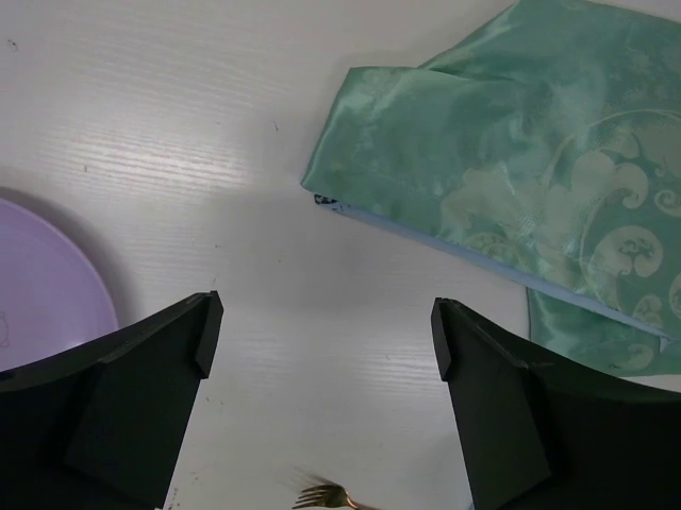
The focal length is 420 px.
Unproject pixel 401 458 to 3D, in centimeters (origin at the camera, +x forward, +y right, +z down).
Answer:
(37.8, 5.5, 18.1)

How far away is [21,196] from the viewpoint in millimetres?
277

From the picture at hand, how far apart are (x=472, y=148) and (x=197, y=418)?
0.30 metres

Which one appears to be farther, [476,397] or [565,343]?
[565,343]

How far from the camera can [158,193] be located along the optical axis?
0.959 feet

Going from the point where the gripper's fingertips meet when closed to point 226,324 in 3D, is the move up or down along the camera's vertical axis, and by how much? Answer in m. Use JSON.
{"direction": "down", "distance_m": 0.034}

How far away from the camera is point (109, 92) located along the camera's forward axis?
0.27 m

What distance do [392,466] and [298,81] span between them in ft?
1.10

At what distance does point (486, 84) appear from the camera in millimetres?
309

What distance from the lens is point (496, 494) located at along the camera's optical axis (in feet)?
0.31

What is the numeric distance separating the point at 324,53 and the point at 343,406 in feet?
0.91

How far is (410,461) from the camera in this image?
380 mm

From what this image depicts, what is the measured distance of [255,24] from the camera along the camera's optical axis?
28.1 cm

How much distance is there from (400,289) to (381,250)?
3.7cm

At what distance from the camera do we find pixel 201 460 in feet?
1.12

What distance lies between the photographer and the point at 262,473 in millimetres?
354

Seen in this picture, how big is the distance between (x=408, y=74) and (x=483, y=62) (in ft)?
0.19

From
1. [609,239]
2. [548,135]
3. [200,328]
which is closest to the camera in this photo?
[200,328]

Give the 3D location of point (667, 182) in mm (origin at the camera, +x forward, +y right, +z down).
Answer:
(359, 284, -67)

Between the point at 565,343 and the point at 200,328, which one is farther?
the point at 565,343

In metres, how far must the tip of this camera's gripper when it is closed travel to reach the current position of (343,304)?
0.19

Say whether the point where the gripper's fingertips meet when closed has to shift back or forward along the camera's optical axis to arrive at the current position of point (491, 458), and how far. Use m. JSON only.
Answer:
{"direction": "back", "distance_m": 0.051}

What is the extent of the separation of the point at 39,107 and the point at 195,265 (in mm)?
141

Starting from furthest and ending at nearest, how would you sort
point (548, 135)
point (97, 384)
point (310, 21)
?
point (548, 135) → point (310, 21) → point (97, 384)

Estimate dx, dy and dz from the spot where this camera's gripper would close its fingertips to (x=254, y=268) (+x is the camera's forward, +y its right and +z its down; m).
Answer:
(0.167, -0.059, -0.010)

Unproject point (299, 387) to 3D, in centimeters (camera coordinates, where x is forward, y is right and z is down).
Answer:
(34.4, -3.4, 10.6)

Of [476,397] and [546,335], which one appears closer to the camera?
[476,397]
